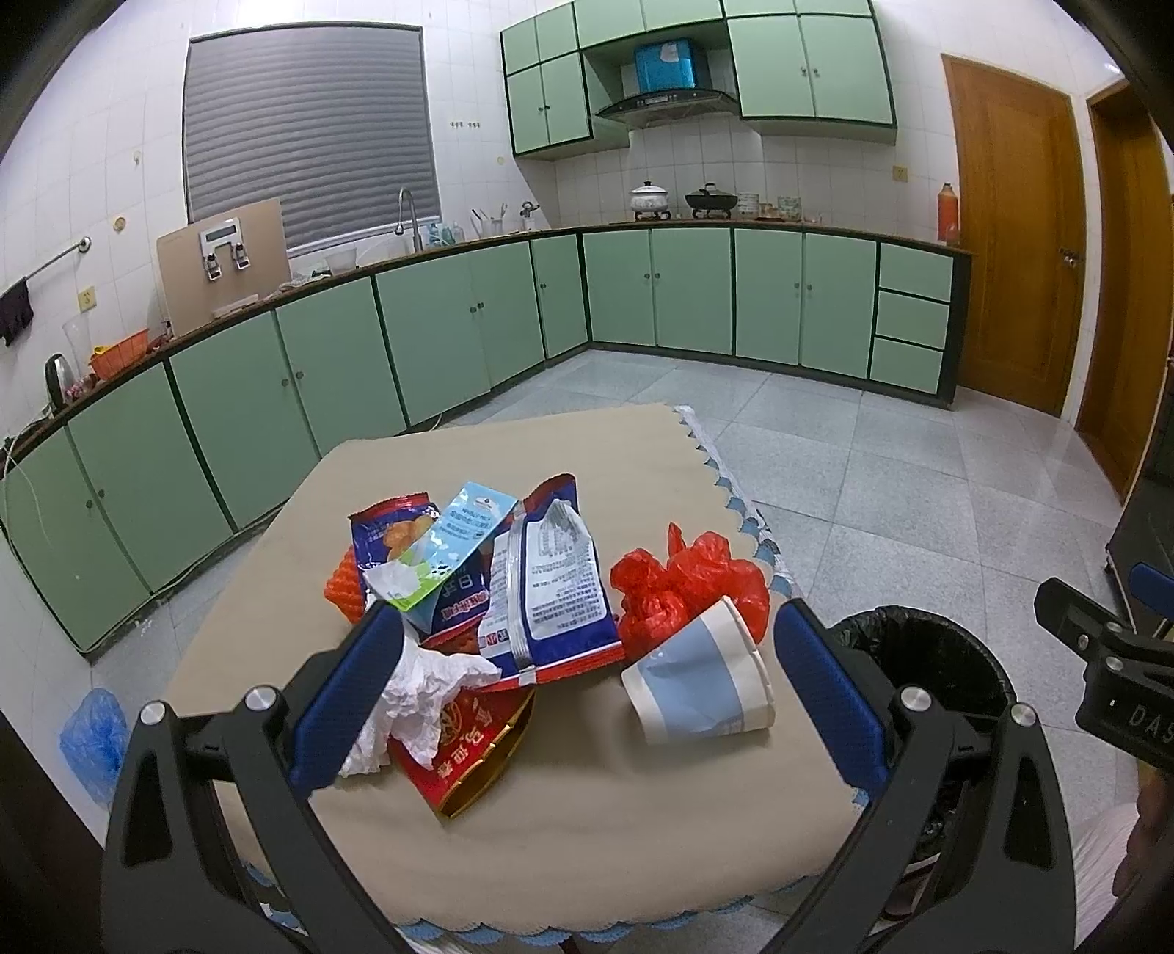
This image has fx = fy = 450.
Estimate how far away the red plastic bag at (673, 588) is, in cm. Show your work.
Real span: about 9.4 cm
Endpoints: (622, 596), (763, 576)
Span in the image = sqrt((763 - 622)^2 + (596 - 576)^2) = 142 px
Depth = focal length * real span / span in the image = 450 * 9.4 / 142 = 29.8 cm
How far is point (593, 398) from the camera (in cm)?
209.3
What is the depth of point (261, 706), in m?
0.058
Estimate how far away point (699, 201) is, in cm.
208.2
